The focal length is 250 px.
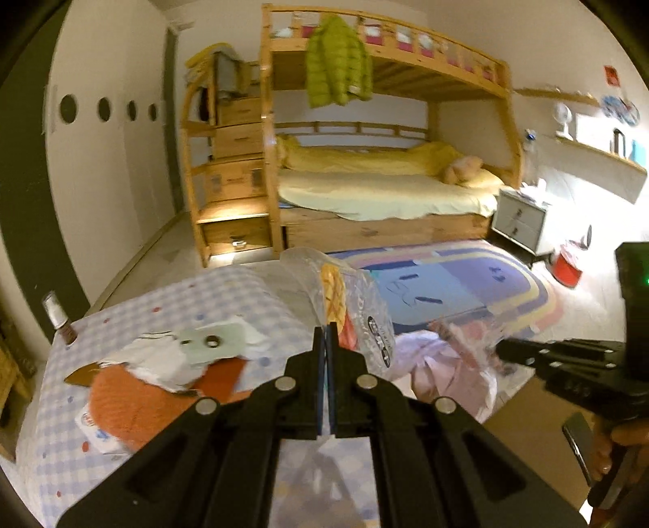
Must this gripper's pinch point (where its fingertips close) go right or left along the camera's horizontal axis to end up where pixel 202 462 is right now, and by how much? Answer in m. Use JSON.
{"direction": "left", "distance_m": 0.031}

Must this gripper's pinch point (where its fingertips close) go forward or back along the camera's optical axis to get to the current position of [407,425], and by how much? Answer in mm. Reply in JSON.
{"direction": "back", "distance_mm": 72}

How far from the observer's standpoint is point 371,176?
184.2 centimetres

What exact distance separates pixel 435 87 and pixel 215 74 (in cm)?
193.8

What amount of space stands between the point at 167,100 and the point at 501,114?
307.4cm

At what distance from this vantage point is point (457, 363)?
464 mm

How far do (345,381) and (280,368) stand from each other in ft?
0.64

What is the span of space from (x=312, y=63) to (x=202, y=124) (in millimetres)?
767

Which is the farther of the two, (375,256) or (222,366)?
(375,256)

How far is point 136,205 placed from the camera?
1.41 meters

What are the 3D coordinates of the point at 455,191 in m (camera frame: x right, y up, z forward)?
(0.954, 0.599, 1.560)

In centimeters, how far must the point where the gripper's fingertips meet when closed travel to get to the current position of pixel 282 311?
24.3

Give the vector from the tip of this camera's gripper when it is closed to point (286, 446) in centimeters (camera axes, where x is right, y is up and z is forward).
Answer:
(-3.2, -11.5, 4.9)

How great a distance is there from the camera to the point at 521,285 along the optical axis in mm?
1098

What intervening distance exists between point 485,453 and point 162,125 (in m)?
2.65

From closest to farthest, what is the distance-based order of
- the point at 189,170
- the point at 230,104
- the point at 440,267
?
the point at 189,170 < the point at 440,267 < the point at 230,104

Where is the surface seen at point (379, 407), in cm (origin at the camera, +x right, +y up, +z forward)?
(1.7, -4.0, 6.7)

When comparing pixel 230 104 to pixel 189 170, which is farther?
pixel 230 104

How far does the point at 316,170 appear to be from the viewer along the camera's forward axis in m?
2.01

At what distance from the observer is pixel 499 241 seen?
1549mm

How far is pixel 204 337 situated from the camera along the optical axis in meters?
0.27

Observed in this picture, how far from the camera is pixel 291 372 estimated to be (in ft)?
0.29

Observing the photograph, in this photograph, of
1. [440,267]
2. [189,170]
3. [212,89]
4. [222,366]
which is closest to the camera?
[222,366]

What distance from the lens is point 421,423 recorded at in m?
0.06

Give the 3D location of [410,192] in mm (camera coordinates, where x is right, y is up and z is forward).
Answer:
(530, 500, 1406)

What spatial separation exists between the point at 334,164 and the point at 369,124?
844mm

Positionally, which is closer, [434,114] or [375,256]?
[375,256]
